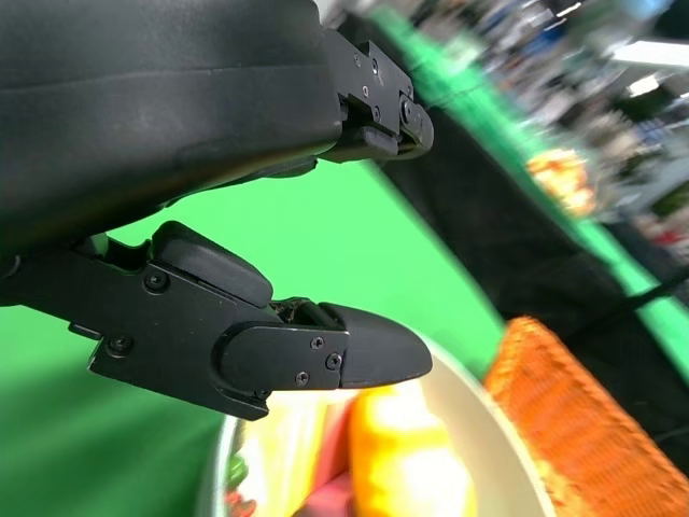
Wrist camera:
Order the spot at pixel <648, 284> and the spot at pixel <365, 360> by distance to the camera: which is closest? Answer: the spot at pixel <365, 360>
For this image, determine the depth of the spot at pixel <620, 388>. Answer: 31.5 inches
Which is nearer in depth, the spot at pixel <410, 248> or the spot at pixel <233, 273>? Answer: the spot at pixel <233, 273>
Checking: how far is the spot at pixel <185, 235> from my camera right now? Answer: 3.0 inches
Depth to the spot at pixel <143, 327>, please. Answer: 2.8 inches
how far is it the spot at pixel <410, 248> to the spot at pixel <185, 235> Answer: 19.0 inches
